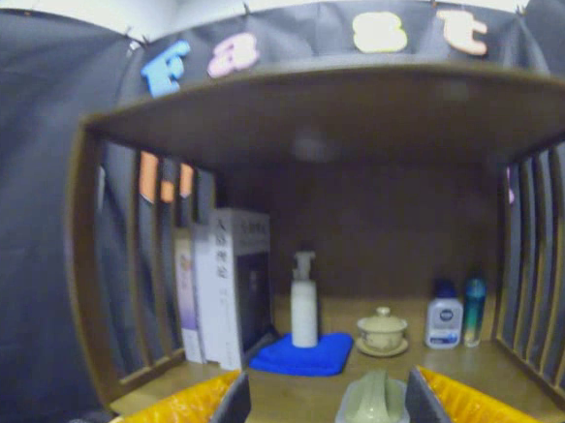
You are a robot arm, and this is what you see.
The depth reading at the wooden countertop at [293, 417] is eleven inches.
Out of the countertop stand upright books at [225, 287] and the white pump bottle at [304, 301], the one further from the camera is the white pump bottle.
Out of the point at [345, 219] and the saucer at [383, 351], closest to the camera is the saucer at [383, 351].
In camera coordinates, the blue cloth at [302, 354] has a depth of seventeen inches.
